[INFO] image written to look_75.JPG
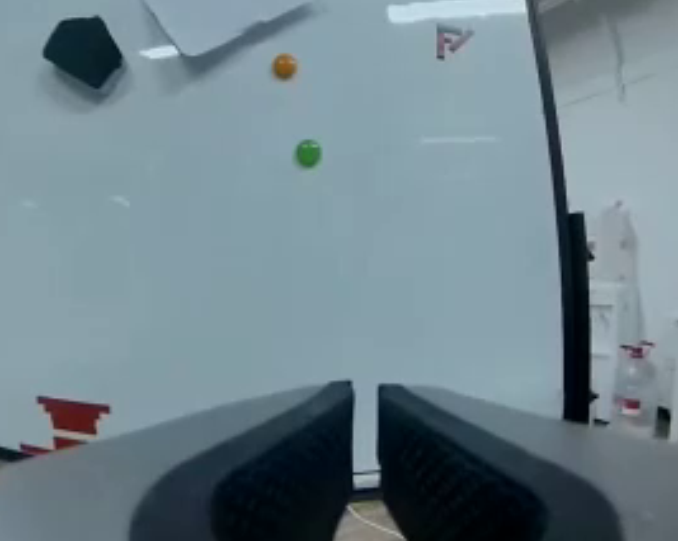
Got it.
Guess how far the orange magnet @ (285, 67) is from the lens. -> 17.2 in.
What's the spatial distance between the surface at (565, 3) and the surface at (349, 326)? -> 134.2 in
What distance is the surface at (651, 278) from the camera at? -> About 78.6 in from the camera.
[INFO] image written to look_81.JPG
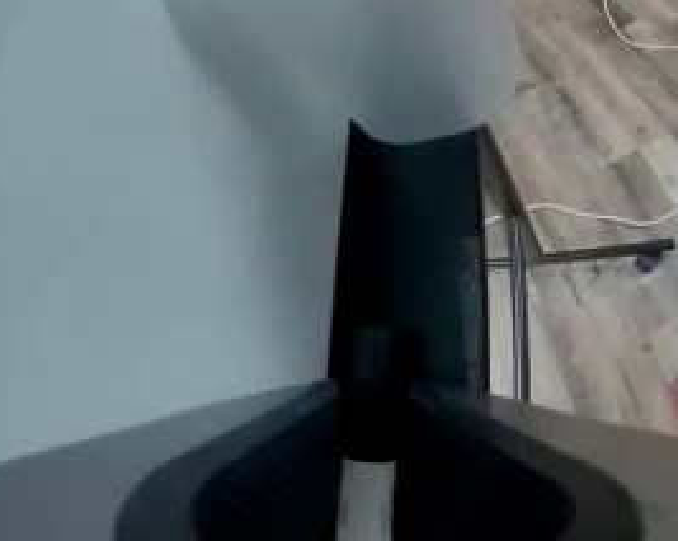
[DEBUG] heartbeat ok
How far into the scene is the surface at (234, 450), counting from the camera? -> I'd say 2.6 in.
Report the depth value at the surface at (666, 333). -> The depth is 26.8 in.
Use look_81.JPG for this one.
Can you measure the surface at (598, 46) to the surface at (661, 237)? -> My estimate is 21.9 in.
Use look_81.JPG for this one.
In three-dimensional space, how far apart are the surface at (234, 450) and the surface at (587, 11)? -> The distance is about 51.6 in.
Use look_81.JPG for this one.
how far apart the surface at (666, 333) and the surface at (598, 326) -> The distance is about 6.1 in.
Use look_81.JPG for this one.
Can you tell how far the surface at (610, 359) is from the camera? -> It's 29.4 in away.
